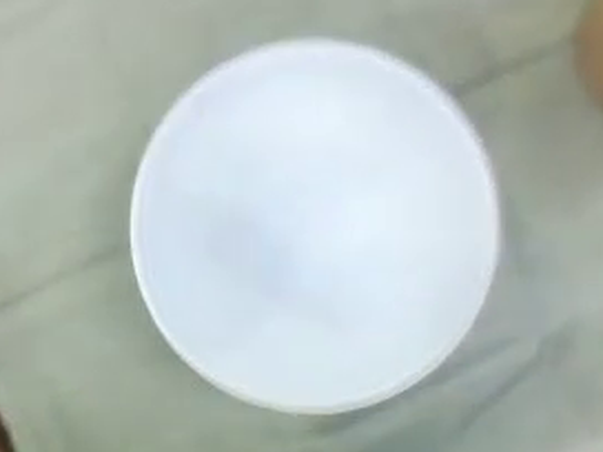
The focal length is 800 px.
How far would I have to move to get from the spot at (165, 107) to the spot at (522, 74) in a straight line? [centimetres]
Around 14.0 centimetres, point to point.
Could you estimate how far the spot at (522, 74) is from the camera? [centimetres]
I'd estimate 31.3 centimetres.
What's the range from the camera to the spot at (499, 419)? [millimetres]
Roughly 321 millimetres from the viewpoint.
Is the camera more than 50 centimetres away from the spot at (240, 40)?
No.
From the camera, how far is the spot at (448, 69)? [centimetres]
The depth is 30.8 centimetres.
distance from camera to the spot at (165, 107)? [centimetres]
The depth is 29.3 centimetres.
